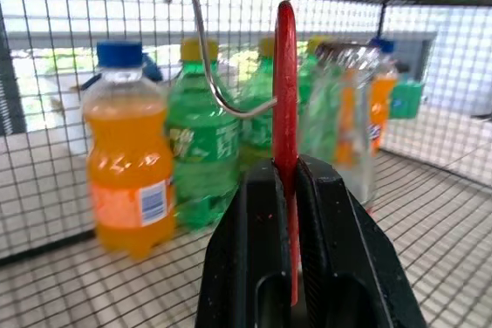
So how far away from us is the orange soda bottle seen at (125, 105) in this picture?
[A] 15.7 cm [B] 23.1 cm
[B]
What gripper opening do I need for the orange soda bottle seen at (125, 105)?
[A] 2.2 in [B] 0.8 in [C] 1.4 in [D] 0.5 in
[A]
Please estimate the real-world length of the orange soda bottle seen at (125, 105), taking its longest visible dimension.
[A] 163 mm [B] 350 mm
[A]
